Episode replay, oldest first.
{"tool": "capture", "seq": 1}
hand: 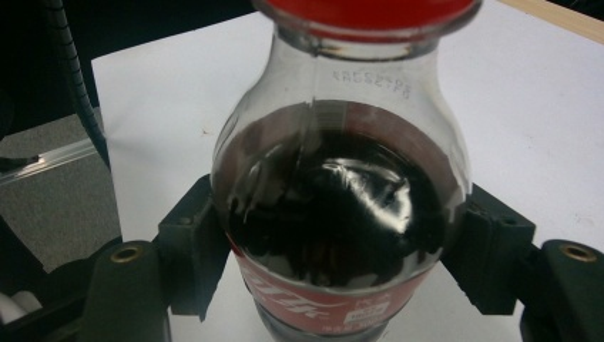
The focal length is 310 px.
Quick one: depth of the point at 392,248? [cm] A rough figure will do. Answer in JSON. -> {"value_cm": 6}
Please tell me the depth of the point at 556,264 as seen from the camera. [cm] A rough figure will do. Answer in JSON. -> {"value_cm": 6}
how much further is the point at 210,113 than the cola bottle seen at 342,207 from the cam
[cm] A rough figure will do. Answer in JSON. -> {"value_cm": 24}
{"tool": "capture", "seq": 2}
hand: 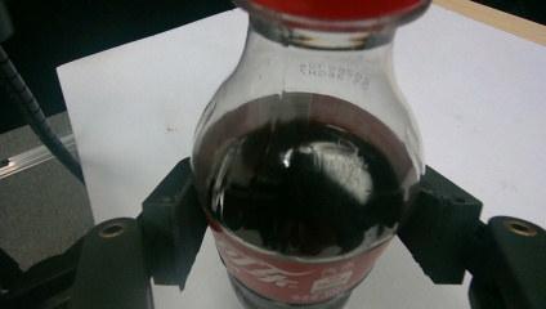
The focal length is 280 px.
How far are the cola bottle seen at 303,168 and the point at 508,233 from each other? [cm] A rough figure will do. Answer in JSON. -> {"value_cm": 5}
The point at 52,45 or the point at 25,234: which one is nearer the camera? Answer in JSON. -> {"value": "point at 52,45"}
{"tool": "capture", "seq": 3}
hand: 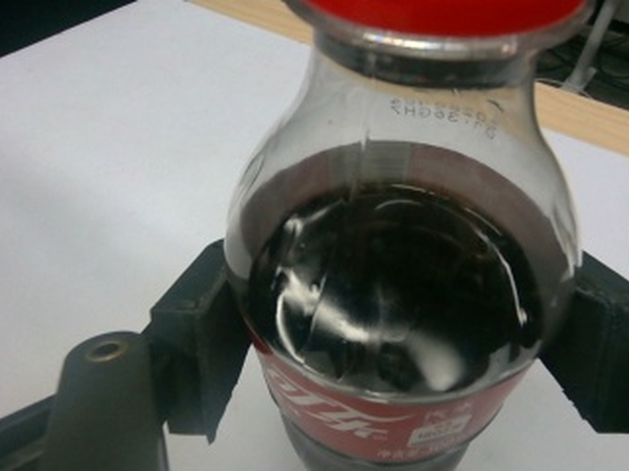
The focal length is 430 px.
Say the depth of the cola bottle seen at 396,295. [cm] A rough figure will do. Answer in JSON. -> {"value_cm": 6}
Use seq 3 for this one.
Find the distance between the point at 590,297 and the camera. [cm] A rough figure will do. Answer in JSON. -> {"value_cm": 7}
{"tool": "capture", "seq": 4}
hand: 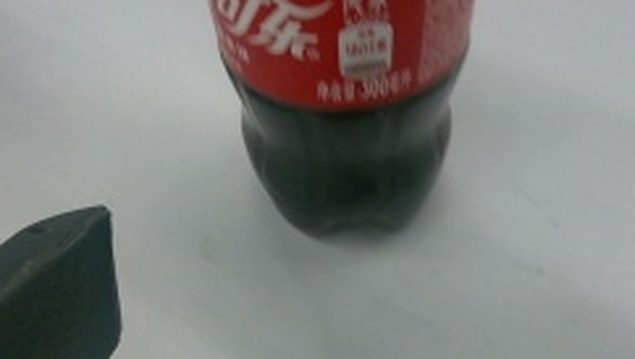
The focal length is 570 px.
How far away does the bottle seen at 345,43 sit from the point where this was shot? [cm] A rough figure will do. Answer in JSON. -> {"value_cm": 11}
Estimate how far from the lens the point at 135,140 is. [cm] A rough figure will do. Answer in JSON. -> {"value_cm": 21}
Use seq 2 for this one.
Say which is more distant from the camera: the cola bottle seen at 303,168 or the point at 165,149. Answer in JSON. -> {"value": "point at 165,149"}
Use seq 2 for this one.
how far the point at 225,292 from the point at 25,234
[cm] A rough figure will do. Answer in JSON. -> {"value_cm": 110}
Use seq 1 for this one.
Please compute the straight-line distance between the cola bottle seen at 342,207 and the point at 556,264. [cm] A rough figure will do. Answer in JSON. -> {"value_cm": 4}
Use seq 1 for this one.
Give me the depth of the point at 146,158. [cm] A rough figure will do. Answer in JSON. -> {"value_cm": 26}
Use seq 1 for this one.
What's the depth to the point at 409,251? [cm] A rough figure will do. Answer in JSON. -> {"value_cm": 6}
